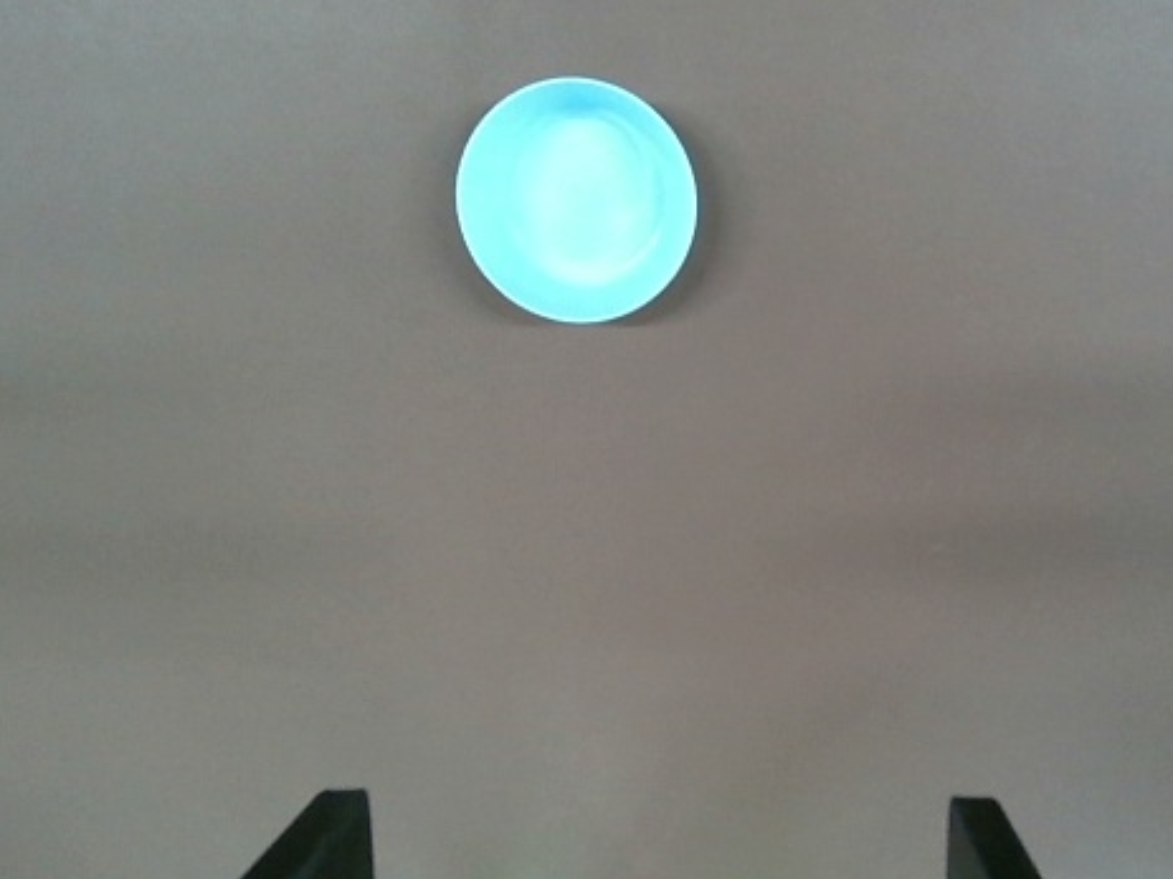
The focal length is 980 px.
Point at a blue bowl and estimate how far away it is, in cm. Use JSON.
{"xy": [576, 198], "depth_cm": 53.1}
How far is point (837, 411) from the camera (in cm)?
57.4
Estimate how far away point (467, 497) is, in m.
0.581
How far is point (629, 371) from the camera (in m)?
0.562
